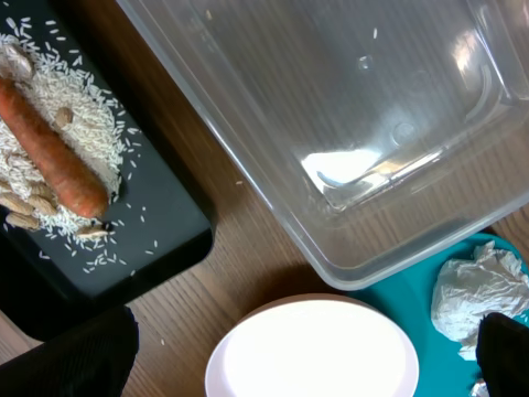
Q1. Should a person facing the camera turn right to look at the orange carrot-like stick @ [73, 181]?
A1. yes

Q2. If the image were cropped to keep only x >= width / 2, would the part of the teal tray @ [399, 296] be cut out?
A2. no

